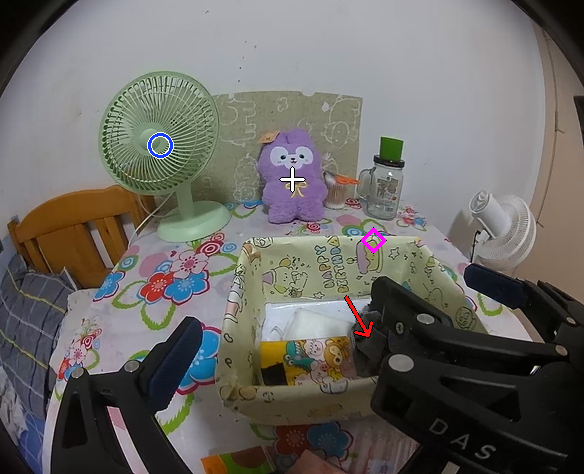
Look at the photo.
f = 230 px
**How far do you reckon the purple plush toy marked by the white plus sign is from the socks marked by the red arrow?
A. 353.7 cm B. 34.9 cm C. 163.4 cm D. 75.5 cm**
B

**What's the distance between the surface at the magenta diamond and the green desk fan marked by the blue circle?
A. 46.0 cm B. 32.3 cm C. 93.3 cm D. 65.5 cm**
B

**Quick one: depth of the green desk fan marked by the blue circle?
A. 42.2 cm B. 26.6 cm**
B

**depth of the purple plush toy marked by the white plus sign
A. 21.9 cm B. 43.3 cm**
B

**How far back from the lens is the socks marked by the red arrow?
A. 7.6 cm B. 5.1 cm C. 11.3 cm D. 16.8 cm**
D

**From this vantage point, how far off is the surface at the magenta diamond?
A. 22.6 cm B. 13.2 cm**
A

